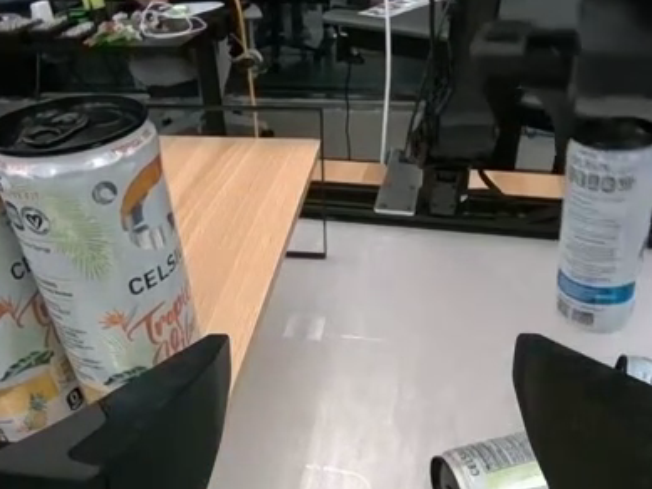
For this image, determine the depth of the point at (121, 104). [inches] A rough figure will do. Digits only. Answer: 8
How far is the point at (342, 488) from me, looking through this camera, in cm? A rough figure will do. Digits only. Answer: 40
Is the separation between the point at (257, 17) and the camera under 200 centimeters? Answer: No.
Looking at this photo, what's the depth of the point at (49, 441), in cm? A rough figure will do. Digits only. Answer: 6
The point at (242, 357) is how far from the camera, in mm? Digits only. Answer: 311
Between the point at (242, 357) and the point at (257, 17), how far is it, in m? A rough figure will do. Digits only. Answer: 2.92
